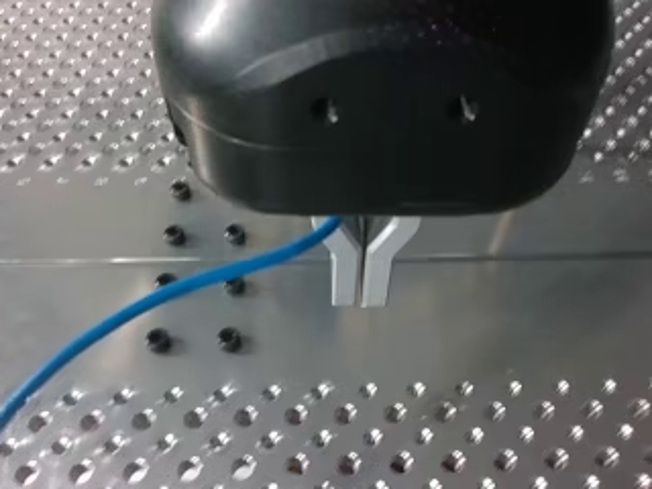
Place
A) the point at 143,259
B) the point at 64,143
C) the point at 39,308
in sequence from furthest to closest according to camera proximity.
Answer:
the point at 64,143 > the point at 143,259 > the point at 39,308

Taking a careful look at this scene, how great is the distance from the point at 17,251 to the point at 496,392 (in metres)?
0.229

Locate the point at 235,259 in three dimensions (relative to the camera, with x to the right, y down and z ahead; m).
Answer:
(-0.044, 0.007, 0.296)

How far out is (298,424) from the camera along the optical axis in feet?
0.800

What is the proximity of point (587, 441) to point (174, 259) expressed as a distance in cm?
19.6

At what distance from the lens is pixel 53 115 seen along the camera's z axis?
0.360 m

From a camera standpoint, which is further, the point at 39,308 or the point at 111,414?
the point at 39,308

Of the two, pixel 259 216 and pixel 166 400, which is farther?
pixel 259 216

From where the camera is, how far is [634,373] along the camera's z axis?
0.868ft

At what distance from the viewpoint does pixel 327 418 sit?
246mm

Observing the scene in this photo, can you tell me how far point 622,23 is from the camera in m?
0.444

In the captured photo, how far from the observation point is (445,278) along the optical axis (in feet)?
0.964

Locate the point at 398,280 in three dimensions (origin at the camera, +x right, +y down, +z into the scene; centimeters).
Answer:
(3.4, 1.7, 29.2)

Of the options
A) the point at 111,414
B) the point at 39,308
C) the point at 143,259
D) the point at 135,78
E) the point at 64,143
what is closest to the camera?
the point at 111,414

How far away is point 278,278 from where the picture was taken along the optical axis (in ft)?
0.951

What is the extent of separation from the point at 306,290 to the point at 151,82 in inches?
7.24

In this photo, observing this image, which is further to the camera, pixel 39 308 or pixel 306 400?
pixel 39 308

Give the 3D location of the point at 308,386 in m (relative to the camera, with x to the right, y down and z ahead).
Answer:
(-0.007, 0.059, 0.255)

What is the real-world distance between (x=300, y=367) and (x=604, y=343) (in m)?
0.134

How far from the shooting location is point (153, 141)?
0.349 meters

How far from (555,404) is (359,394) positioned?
0.262ft

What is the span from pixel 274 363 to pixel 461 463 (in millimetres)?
85

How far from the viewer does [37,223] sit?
306 millimetres
